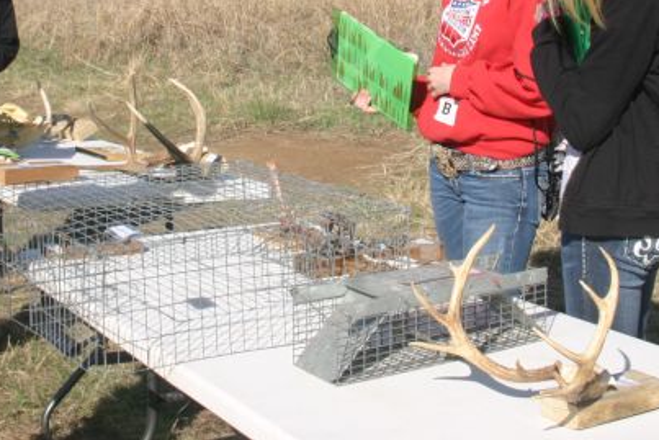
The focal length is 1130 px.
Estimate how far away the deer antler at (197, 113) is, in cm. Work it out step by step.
Edge pixels: (179, 80), (194, 161)
True size ≈ 26.5 cm
Size in the image = √((194 - 179)² + (161 - 80)²) = 82 px
Depth = focal length · true size / size in the image = 1130 · 26.5 / 82 = 365.2 cm
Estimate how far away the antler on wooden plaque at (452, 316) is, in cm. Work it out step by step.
Edge pixels: (413, 285), (607, 337)
True size ≈ 32.5 cm
Size in the image = √((607 - 413)² + (337 - 285)²) = 201 px
Depth = focal length · true size / size in the image = 1130 · 32.5 / 201 = 182.7 cm
